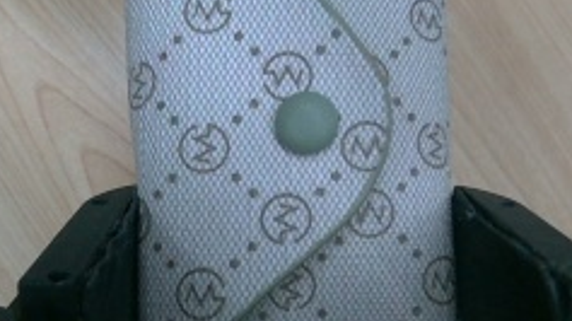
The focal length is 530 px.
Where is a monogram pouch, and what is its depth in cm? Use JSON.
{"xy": [290, 126], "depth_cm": 8.1}
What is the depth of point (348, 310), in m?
0.08
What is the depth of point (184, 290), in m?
0.08
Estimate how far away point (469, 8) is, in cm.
21.3
